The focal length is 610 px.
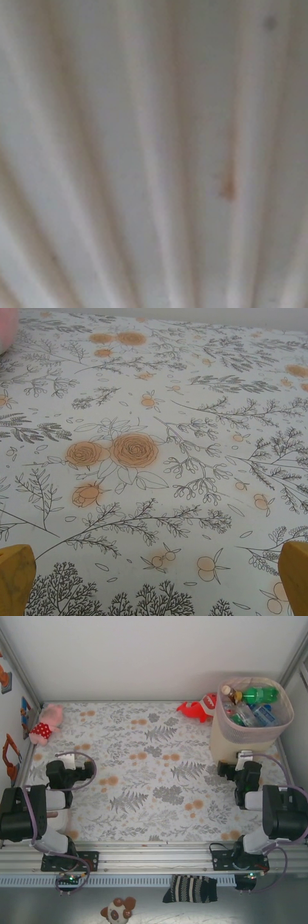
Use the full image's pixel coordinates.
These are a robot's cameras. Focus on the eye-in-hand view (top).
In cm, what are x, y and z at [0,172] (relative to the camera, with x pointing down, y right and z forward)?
(0.2, -1.4, 5.7)

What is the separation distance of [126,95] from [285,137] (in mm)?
14

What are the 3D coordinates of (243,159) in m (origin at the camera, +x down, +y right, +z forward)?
(0.001, 0.008, 0.055)

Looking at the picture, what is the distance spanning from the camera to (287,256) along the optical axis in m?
0.066

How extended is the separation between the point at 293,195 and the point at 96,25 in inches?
1.02

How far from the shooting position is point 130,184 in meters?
0.058

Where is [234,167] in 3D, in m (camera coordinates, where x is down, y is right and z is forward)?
(0.001, 0.007, 0.056)

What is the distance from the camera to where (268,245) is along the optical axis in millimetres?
65

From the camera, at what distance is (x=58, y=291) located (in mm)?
72

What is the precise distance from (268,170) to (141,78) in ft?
0.051

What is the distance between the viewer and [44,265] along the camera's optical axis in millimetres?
68

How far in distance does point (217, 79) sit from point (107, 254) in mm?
26

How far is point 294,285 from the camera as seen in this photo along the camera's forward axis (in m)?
0.071

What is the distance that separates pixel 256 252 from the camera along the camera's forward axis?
2.60 inches

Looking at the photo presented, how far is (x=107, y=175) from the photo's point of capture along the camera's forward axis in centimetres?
5.7

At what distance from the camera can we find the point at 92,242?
0.065m

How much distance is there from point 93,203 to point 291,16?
1.06 inches
